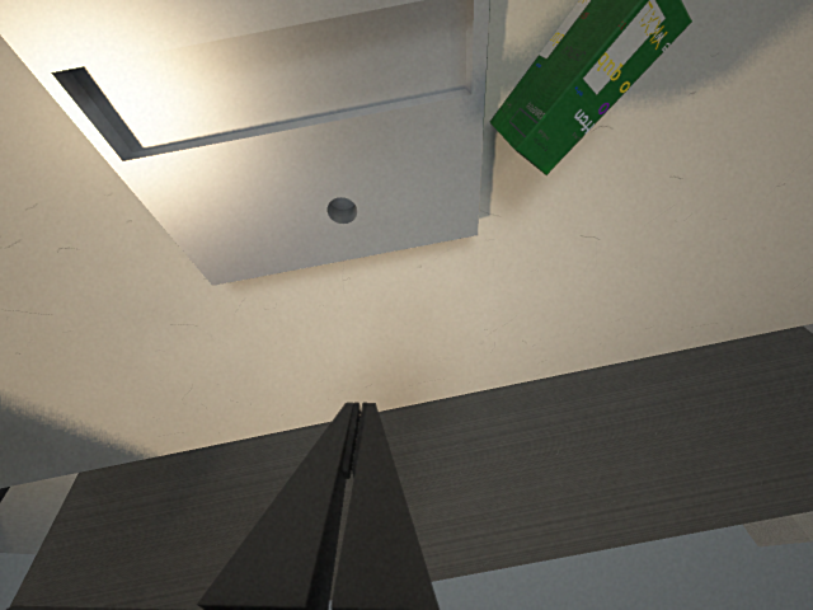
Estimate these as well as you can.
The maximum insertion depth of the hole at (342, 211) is 0.7 inches.
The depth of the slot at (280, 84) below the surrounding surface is 0.4 inches.
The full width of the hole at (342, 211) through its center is 0.7 inches.
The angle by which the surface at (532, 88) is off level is 90°.
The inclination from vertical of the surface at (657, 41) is 90°.
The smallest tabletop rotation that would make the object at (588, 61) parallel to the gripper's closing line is 56°.
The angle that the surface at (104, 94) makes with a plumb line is 90°.
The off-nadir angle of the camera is 48°.
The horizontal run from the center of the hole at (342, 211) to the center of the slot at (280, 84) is 2.7 inches.
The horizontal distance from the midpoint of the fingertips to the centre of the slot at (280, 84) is 2.6 inches.
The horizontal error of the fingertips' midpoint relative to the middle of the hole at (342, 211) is 0.4 inches.
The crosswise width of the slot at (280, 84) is 1.5 inches.
